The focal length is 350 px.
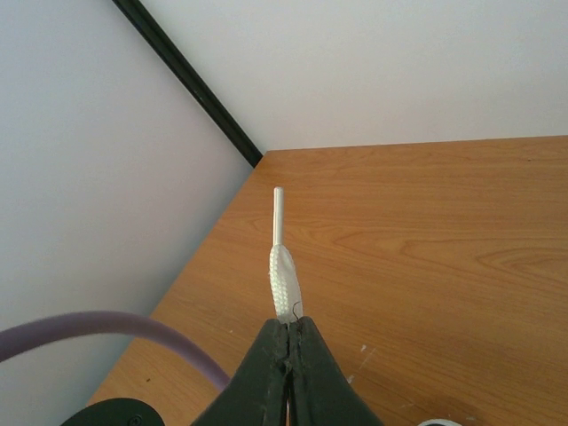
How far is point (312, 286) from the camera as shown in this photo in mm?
496

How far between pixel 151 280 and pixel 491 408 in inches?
24.03

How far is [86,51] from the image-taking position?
596mm

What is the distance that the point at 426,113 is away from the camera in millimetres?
513

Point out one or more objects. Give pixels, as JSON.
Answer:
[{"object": "stiff white aglet", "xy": [278, 213]}]

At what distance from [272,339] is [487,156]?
50.3 centimetres

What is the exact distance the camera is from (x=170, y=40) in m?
0.670

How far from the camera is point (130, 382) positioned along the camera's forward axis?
0.567m

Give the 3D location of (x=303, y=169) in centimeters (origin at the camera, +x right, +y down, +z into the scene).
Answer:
(3.7, -8.7, 69.8)

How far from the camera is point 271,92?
65.0cm

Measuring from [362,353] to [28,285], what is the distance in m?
0.537

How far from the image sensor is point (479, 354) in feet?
1.095

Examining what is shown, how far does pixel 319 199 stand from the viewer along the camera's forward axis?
1.999ft

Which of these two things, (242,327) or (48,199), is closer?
(242,327)

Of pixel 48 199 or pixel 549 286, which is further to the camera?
pixel 48 199

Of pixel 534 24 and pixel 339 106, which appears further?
pixel 339 106

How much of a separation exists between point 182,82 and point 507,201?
2.050ft

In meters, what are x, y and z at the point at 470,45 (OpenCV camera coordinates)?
(0.217, -0.194, 0.401)
